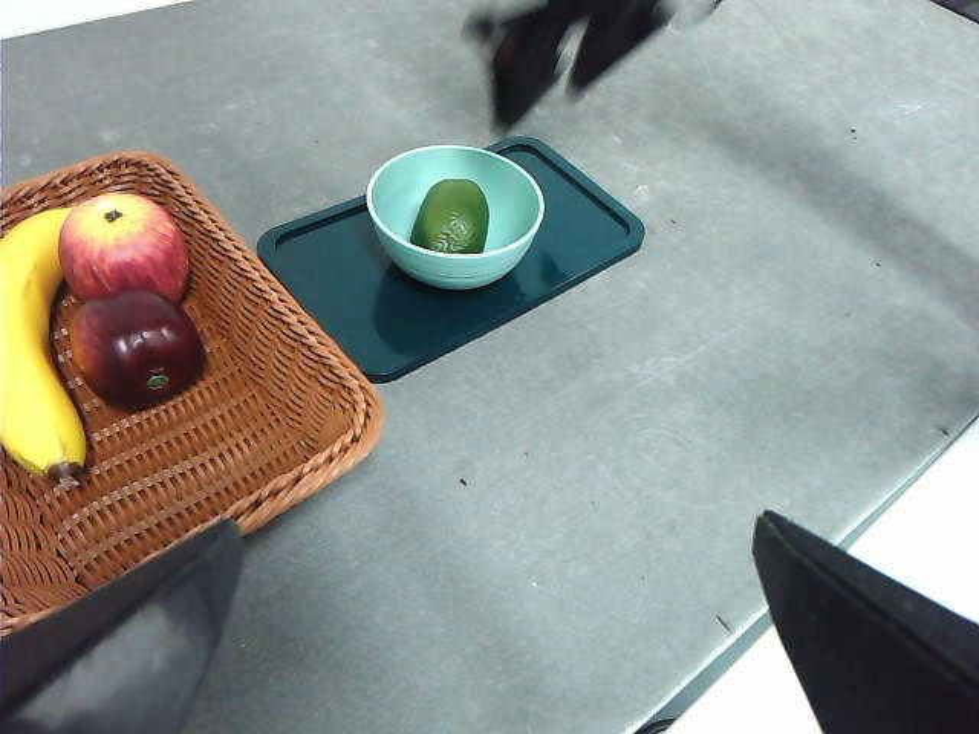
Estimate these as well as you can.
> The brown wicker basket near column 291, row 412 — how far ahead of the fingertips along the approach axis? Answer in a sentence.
The axial distance from the jaws to the brown wicker basket near column 291, row 412 is 0.264 meters.
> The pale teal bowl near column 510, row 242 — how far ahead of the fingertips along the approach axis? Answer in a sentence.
The axial distance from the jaws to the pale teal bowl near column 510, row 242 is 0.389 meters.
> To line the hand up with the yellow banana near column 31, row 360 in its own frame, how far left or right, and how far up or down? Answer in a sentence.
The alignment correction needed for the yellow banana near column 31, row 360 in the end effector's frame is 0.252 meters to the left and 0.056 meters down.
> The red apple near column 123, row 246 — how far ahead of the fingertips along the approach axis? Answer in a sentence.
The axial distance from the jaws to the red apple near column 123, row 246 is 0.287 meters.
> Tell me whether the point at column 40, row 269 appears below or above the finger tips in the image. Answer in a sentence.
In the image, the point at column 40, row 269 is above the finger tips.
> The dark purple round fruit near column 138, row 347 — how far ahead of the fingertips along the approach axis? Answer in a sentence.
The axial distance from the jaws to the dark purple round fruit near column 138, row 347 is 0.243 meters.
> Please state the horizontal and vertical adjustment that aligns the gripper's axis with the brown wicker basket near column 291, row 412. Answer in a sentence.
The alignment correction needed for the brown wicker basket near column 291, row 412 in the gripper frame is 0.123 meters to the left and 0.094 meters down.
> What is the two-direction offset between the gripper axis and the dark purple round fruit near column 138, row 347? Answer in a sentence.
The in-plane displacement from the gripper axis to the dark purple round fruit near column 138, row 347 amounts to 0.192 meters to the left and 0.048 meters down.
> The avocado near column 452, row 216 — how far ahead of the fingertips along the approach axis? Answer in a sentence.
The axial distance from the jaws to the avocado near column 452, row 216 is 0.376 meters.
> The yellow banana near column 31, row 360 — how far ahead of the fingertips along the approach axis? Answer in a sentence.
The axial distance from the jaws to the yellow banana near column 31, row 360 is 0.245 meters.
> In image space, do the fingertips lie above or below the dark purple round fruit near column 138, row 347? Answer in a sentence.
The fingertips appear below the dark purple round fruit near column 138, row 347 in the photo.
